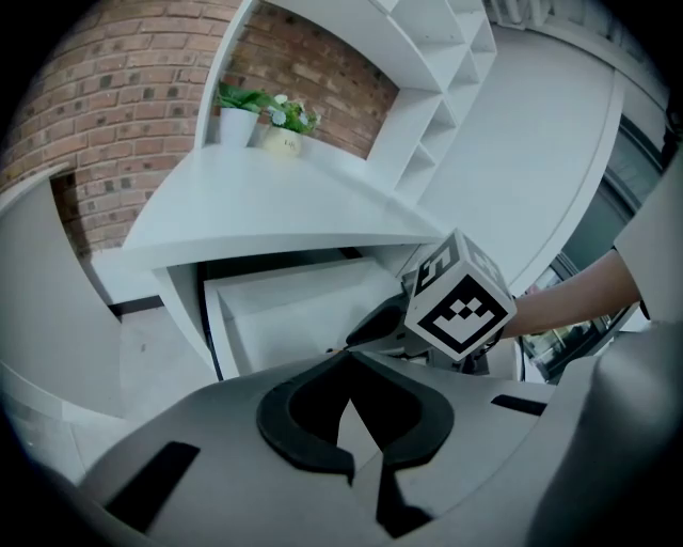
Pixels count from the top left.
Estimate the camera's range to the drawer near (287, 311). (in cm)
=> 27.8 cm.
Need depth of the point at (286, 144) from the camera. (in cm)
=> 40.7 cm.
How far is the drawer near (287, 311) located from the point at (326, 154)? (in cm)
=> 65.7 cm.
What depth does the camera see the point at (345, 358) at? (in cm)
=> 9.7 cm.
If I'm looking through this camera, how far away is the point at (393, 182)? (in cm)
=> 65.8 cm.
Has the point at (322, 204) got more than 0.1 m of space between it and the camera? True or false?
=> True.
